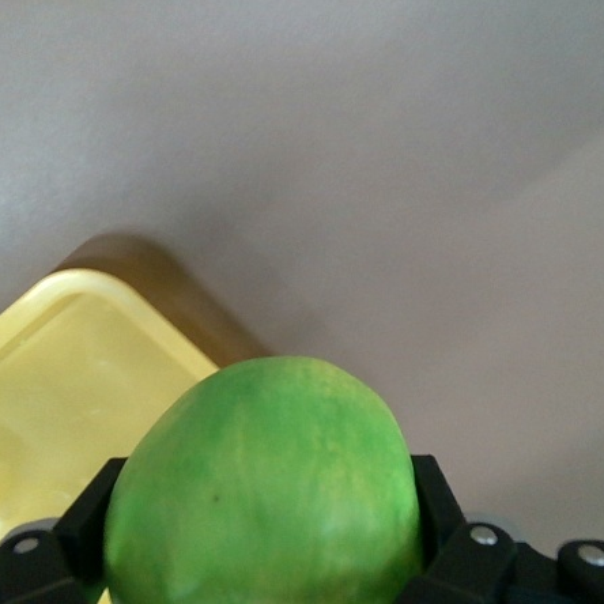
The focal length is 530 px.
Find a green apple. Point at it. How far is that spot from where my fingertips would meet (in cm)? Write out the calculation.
Where the fingertips would meet: at (271, 471), depth ≈ 16.4 cm
Green apple: at (268, 491), depth ≈ 11.0 cm
Forward = object depth - fingertip depth = 11.0 - 16.4 = -5.4 cm
Right of the fingertips ≈ 0.3 cm
Down from the fingertips ≈ -1.5 cm
Total distance = √(forward² + right² + down²) = √((-5.4)² + 0.3² + (-1.5)²) = 5.6 cm
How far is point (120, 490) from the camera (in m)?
0.124
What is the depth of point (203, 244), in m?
0.303
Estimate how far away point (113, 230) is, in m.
0.296
